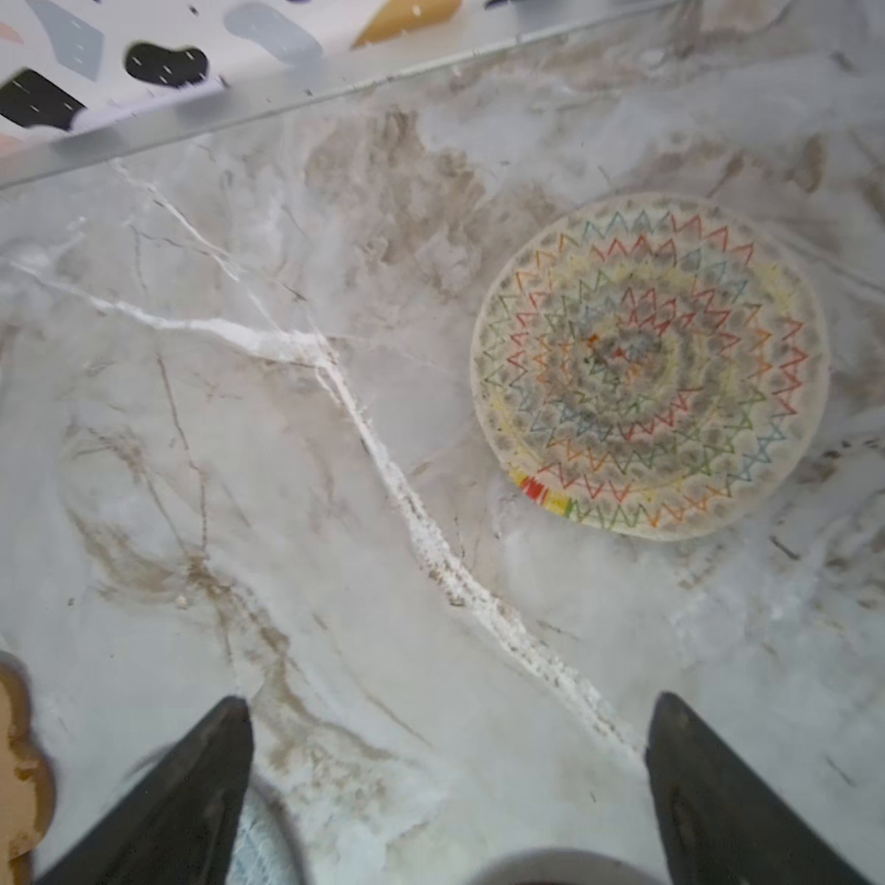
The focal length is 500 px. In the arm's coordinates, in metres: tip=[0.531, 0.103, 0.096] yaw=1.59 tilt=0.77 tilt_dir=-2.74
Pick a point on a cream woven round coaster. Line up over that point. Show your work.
Cream woven round coaster: pixel (649, 352)
Spot straight below the gripper: (520, 657)
Gap right in the picture ~ 0.048 m
Gap up in the picture ~ 0.089 m
Picture right, in the arm's axes = (cos(yaw), sin(yaw)) = (cos(1.59), sin(1.59)) = (-0.019, 1.000)
Picture up, in the arm's axes = (-sin(yaw), cos(yaw)) = (-1.000, -0.019)
Move = gap right * picture right + gap up * picture up = 0.048 * (-0.019, 1.000) + 0.089 * (-1.000, -0.019) = (-0.090, 0.046) m
Target = tip + move = (0.531, 0.103) + (-0.090, 0.046) = (0.441, 0.149) m
Length of the move = sqrt((-0.090)**2 + 0.046**2) = 0.101 m
Lined up already (within 0.02 m)? 0.101 >= 0.02, so no
